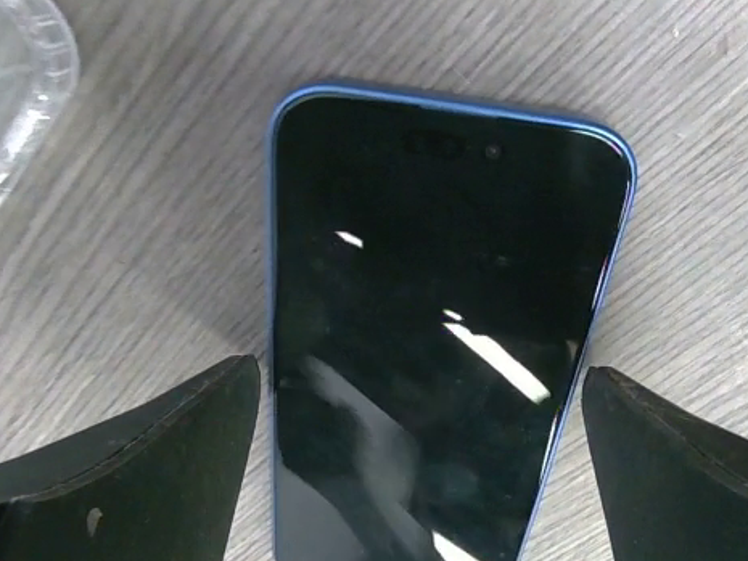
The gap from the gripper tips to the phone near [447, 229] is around 4 cm.
